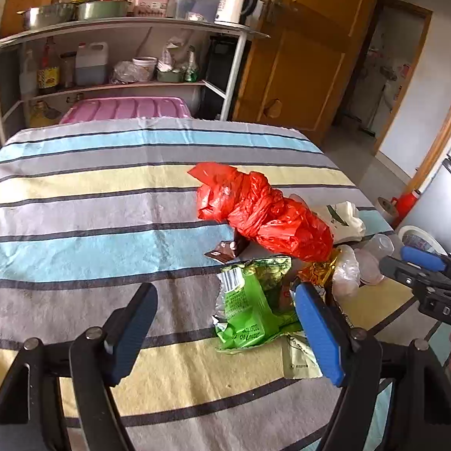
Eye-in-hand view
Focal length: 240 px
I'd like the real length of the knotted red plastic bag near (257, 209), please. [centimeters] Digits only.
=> 11.8
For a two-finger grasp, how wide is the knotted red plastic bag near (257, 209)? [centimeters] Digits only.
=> 4.3
